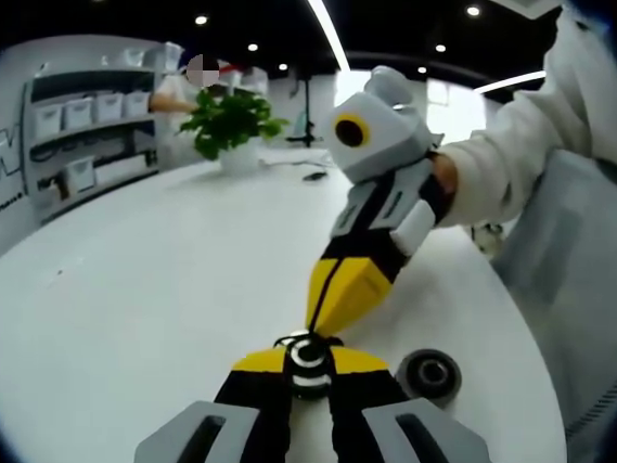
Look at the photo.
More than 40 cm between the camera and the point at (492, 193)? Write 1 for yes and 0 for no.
0
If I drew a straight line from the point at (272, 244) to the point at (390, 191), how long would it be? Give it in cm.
17.1
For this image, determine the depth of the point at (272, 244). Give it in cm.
28.2
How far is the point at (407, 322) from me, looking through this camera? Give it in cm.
16.2
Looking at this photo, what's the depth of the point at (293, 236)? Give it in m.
0.302
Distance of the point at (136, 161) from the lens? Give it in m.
1.891
